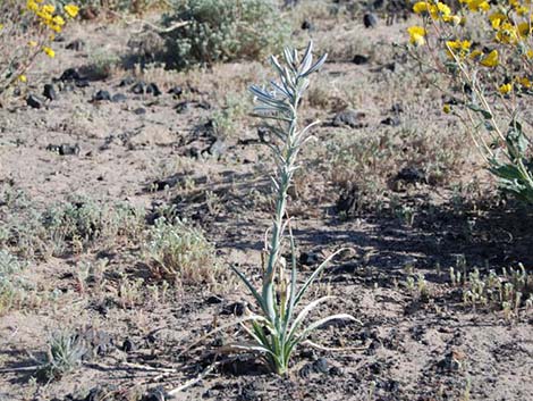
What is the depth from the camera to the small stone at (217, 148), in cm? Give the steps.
Edges: (224, 140), (211, 155)
True span across the line of sight ~ 15.7 cm
Span in the image = sqrt((224 - 211)**2 + (155 - 140)**2) = 20 px
Focal length ~ 920 px
Depth = focal length * true span / span in the image = 920 * 15.7 / 20 = 722.2 cm
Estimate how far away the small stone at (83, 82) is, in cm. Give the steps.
Edges: (74, 83), (89, 83)
True span across the line of sight ~ 14.5 cm
Span in the image = 89 - 74 = 15 px
Depth = focal length * true span / span in the image = 920 * 14.5 / 15 = 889.3 cm
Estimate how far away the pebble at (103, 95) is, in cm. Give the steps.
Edges: (93, 97), (111, 96)
True span across the line of sight ~ 16.8 cm
Span in the image = sqrt((111 - 93)**2 + (97 - 96)**2) = 18 px
Depth = focal length * true span / span in the image = 920 * 16.8 / 18 = 858.7 cm
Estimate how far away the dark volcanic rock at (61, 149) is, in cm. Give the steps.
Edges: (46, 149), (79, 148)
True span across the line of sight ~ 26.3 cm
Span in the image = sqrt((79 - 46)**2 + (149 - 148)**2) = 33 px
Depth = focal length * true span / span in the image = 920 * 26.3 / 33 = 733.2 cm
